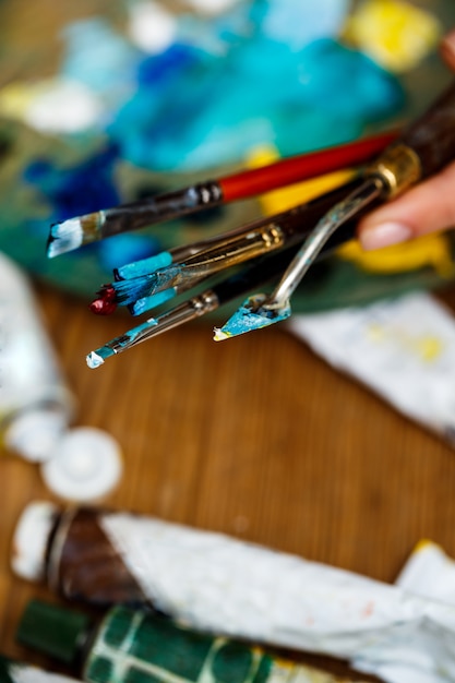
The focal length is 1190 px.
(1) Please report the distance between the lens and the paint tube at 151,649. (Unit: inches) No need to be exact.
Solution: Approx. 14 in
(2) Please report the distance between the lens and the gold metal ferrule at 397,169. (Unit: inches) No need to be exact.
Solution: Approx. 14 in
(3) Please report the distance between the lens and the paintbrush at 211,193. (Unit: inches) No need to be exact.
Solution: Approx. 14 in
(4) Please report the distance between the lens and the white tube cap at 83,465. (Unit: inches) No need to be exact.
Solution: Approx. 16 in
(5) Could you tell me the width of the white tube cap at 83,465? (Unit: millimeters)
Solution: Approx. 25 mm
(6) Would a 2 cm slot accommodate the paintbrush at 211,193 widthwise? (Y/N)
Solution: Y
